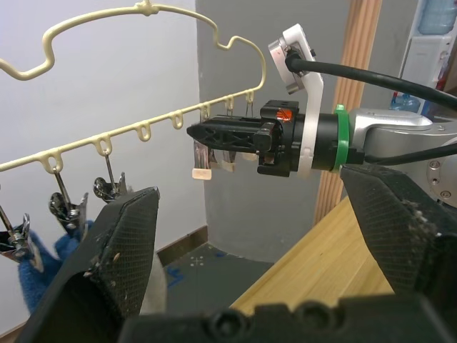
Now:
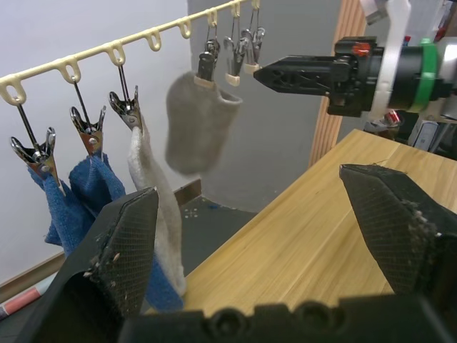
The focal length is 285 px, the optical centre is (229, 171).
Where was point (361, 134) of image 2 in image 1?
hidden
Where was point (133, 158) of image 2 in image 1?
hidden
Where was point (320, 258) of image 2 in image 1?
hidden
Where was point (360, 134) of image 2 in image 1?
hidden
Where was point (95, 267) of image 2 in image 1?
on the gripper
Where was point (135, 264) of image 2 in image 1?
on the gripper
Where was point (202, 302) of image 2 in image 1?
out of view
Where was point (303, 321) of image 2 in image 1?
on the gripper
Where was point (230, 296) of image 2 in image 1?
out of view
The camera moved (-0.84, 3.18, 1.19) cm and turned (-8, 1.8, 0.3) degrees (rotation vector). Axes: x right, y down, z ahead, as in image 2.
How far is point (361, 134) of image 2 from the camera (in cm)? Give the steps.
In image 1: hidden, so can't triangulate
Depth by eye ≈ 58.9 cm
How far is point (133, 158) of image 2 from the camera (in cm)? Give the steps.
In image 1: hidden, so can't triangulate
Depth by eye ≈ 20.7 cm
